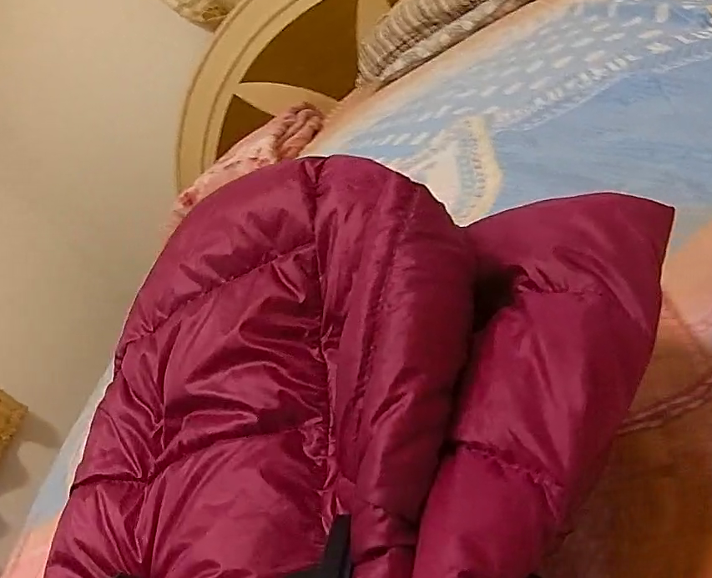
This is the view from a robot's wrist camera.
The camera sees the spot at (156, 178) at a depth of 81.7 in.
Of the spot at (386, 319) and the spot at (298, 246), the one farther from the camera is the spot at (298, 246).
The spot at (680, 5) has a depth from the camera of 17.6 in.
